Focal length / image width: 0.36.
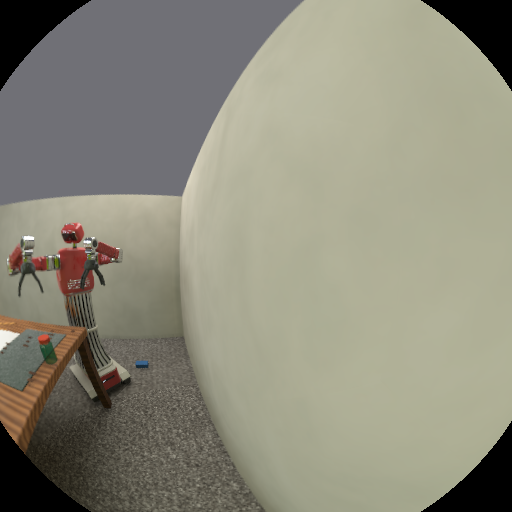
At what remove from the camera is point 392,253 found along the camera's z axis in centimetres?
11.8

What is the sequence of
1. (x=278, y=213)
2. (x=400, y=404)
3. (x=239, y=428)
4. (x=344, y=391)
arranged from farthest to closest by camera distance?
(x=239, y=428) > (x=278, y=213) > (x=344, y=391) > (x=400, y=404)

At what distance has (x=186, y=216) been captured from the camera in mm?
1465

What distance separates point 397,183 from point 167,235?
2362 mm

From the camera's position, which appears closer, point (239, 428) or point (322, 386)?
point (322, 386)

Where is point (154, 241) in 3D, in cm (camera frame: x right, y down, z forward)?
(-126.4, -18.1, 204.4)

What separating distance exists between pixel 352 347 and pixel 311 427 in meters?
0.16

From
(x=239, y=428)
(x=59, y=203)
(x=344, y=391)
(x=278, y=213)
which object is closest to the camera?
(x=344, y=391)

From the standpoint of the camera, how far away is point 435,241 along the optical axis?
84 millimetres

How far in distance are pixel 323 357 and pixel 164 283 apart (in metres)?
2.33

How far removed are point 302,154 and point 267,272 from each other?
18.3cm

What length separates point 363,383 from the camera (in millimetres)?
126

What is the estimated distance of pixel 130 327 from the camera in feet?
6.27

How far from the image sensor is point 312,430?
16.9 cm

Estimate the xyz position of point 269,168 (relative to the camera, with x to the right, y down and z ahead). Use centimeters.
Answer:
(2.3, -14.6, 28.2)

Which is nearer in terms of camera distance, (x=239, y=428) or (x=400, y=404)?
(x=400, y=404)

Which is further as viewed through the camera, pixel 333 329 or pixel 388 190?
pixel 333 329

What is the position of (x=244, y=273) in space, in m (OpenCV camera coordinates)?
(-0.023, 0.035, 0.370)

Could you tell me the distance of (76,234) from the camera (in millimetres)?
862

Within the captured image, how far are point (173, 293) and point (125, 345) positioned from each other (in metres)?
0.99

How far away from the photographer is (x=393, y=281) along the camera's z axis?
116mm

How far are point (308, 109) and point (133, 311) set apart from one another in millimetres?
2581

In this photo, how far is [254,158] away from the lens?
33.2cm
